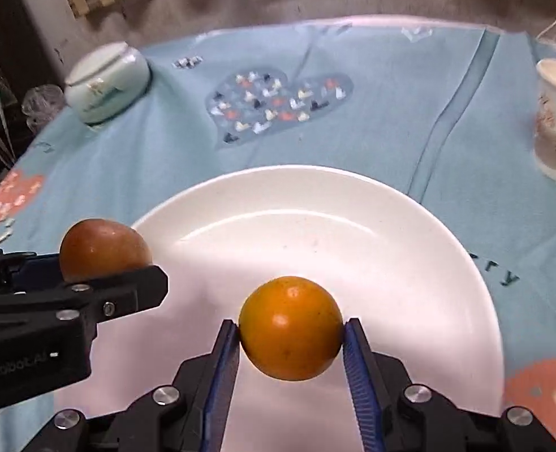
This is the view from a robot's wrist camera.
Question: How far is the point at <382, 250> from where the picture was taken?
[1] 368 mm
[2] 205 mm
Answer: [2]

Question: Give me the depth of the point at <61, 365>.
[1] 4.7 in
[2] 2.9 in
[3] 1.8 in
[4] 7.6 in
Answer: [2]

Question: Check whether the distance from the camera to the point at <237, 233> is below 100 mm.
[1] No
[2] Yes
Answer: [1]

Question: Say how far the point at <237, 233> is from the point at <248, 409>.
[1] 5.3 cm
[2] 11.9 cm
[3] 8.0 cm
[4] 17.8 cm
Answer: [2]

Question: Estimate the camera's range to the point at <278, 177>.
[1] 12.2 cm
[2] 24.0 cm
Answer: [2]

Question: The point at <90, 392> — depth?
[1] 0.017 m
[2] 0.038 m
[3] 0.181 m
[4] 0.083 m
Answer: [3]

